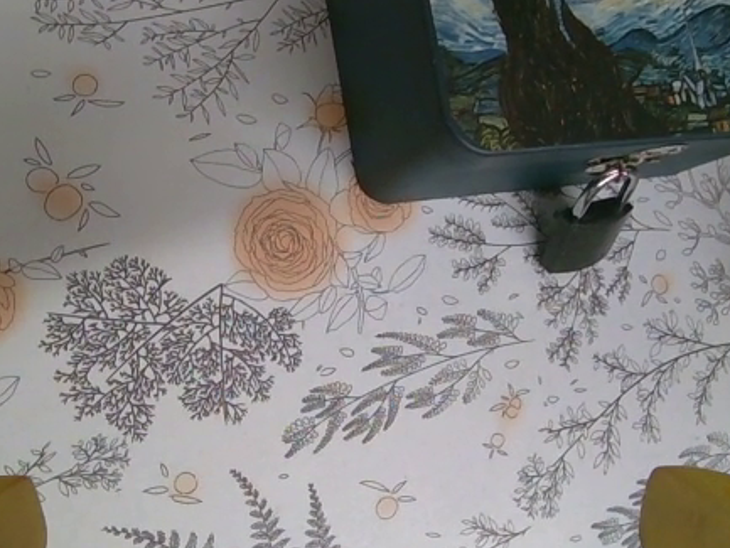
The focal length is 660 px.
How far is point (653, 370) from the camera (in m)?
0.286
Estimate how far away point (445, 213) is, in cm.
26.5
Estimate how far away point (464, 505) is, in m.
0.248
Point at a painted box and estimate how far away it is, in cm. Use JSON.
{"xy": [547, 16], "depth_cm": 20.0}
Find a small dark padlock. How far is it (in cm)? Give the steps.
Position in the image: (580, 233)
Endpoints: (543, 266), (636, 186)
Apparent span = sqrt((636 - 543)^2 + (266 - 186)^2) = 123 px
Actual span ≈ 4.7 cm
Depth = focal length * actual span / apparent span = 660 * 4.7 / 123 = 25.2 cm
